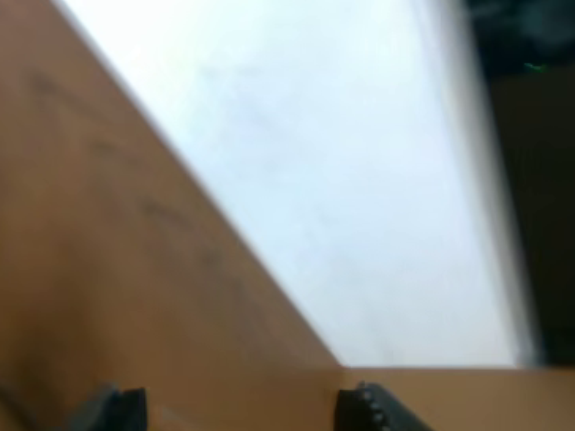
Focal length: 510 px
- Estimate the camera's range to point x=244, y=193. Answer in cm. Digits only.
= 74.3
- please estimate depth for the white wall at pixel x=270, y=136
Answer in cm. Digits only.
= 64.8
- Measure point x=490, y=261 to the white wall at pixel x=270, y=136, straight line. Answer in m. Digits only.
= 0.375
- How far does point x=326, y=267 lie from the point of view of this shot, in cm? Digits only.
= 85.2
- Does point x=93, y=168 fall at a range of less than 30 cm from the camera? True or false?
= false
